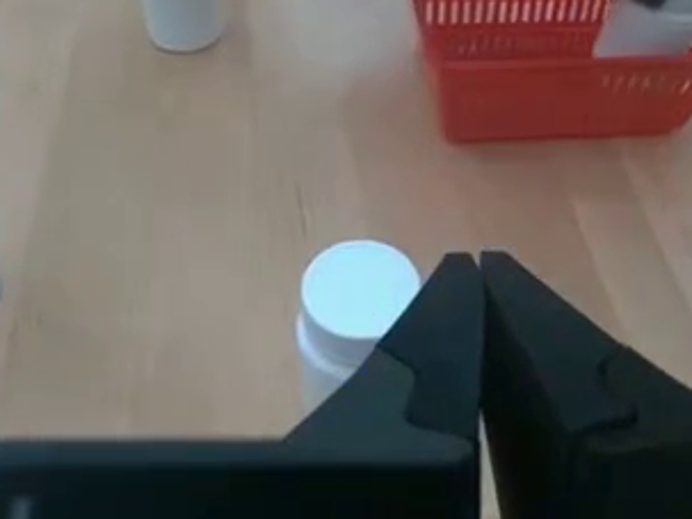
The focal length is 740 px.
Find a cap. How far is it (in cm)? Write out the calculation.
Pixel: (359, 280)
Opposite edges: (312, 342), (390, 247)
Apparent size = sqrt((390 - 312)**2 + (342 - 247)**2) = 123 px
True size ~ 3.8 cm
Distance = focal length * true size / apparent size = 740 * 3.8 / 123 = 22.9 cm
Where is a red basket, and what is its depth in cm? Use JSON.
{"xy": [508, 10], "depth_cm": 42.6}
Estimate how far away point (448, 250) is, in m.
0.327
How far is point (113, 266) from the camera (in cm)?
30.8
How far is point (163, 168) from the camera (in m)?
0.350
